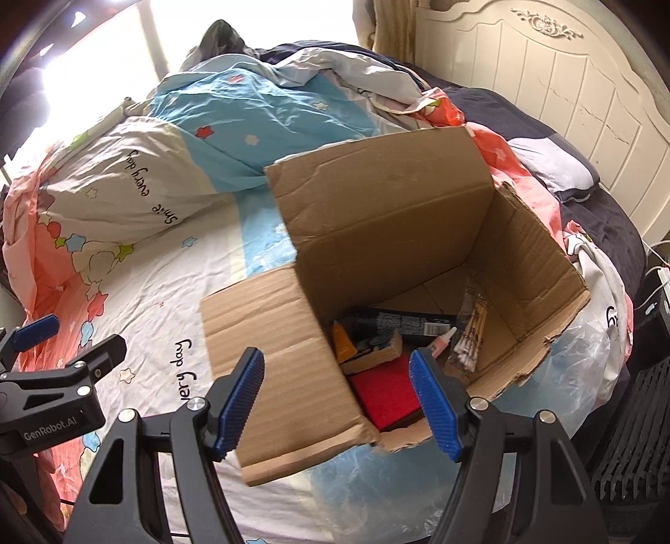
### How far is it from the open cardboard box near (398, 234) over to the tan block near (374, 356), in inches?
4.9

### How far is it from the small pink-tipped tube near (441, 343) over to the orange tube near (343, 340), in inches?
4.5

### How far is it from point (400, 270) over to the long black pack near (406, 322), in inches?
2.4

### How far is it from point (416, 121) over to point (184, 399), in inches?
25.6

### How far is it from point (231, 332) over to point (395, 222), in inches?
6.6

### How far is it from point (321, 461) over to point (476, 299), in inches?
10.7

